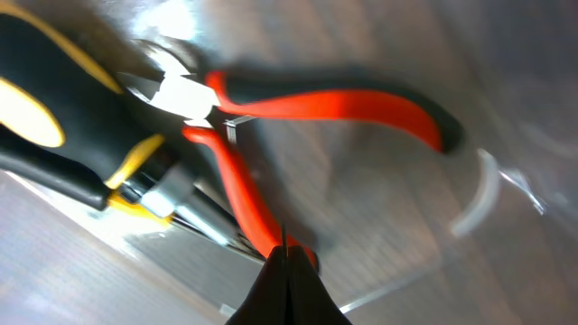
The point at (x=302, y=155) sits 4.5 inches from the camera.
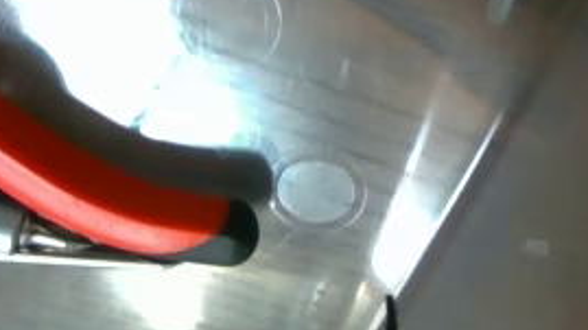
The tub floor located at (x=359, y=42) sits 4.9 inches from the camera.
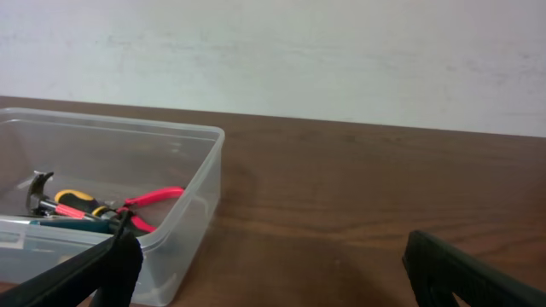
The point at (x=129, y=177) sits 15.1 inches from the camera.
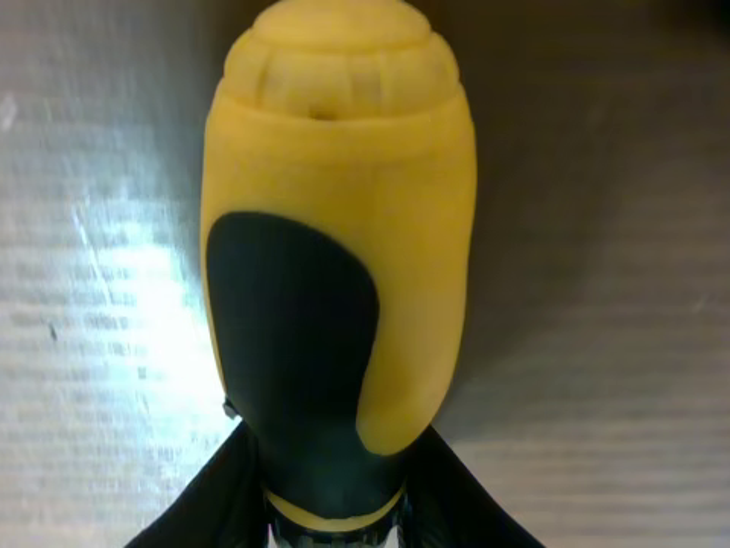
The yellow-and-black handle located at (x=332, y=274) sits 2.3 inches from the camera.
